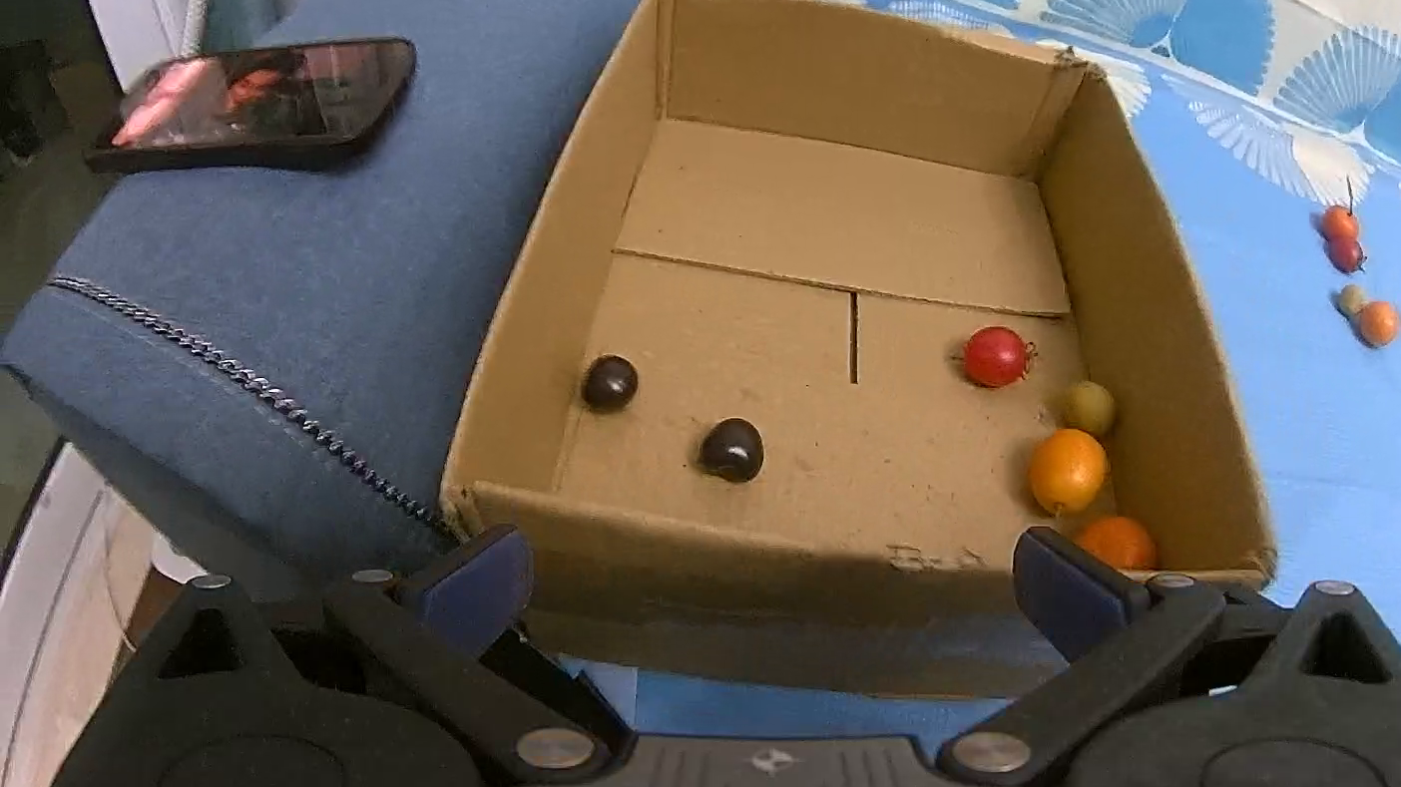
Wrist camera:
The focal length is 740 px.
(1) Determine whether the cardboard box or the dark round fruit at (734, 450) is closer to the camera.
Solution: the dark round fruit
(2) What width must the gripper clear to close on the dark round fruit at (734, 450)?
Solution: 2.6 cm
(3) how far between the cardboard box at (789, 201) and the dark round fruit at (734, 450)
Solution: 18.5 cm
